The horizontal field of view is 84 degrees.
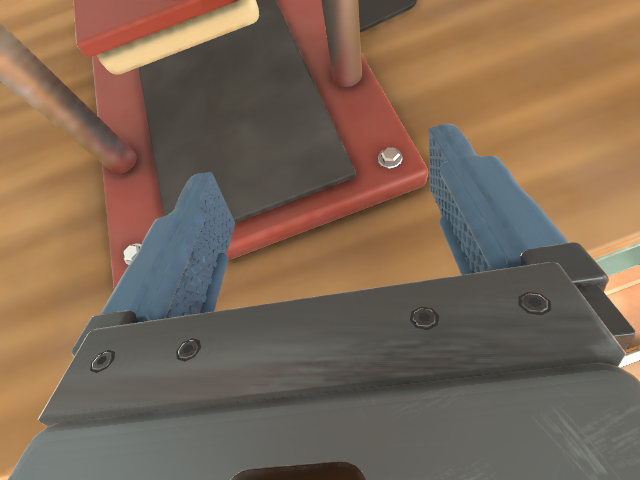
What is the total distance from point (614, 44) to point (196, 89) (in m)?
0.319

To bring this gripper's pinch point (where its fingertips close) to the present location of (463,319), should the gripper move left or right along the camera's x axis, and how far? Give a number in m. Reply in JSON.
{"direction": "right", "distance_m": 0.023}

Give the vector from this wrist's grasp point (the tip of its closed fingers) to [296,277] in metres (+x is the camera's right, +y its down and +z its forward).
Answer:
(-0.017, 0.050, 0.084)

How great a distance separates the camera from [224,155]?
25.0cm

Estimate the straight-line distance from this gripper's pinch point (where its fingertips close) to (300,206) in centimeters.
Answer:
8.2

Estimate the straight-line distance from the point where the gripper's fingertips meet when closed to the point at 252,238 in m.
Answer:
0.094

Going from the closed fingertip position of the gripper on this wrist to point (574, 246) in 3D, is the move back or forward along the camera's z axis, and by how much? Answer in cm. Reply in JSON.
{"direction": "back", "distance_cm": 7.5}

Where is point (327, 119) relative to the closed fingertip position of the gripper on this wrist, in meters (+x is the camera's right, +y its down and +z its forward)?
(0.004, -0.058, 0.097)

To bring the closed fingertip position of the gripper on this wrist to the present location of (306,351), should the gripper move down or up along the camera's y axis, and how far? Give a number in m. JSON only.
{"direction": "down", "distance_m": 0.045}

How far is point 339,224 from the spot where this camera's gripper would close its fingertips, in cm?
9.6

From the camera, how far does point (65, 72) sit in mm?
353

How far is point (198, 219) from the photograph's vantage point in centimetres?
12.4

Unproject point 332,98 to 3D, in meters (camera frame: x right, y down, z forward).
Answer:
(0.009, -0.104, 0.263)

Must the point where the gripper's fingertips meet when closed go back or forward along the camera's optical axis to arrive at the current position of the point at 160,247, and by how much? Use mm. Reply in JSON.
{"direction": "back", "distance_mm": 40}

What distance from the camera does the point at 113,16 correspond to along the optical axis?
0.159 m

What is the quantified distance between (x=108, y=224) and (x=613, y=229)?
32.8 cm

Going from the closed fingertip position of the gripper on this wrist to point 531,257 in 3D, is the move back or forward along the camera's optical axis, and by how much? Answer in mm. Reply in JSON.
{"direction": "back", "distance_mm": 75}

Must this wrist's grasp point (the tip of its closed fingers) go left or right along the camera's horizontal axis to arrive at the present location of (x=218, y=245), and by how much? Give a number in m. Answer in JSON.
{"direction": "left", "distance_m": 0.042}

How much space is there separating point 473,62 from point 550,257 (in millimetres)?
261

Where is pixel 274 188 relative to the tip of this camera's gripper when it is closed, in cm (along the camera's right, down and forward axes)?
(-3.1, -0.8, 8.2)
